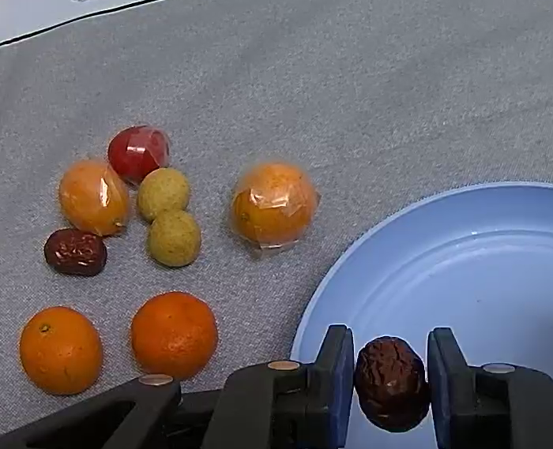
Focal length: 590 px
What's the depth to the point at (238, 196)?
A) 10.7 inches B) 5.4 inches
A

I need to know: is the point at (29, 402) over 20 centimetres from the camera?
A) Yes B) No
A

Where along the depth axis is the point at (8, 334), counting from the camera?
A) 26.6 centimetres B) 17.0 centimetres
A

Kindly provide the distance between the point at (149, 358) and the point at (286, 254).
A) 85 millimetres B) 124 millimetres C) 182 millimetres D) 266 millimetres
A

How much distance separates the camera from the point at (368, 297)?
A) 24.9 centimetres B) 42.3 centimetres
A

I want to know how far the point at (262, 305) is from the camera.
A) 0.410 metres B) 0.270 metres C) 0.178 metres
B

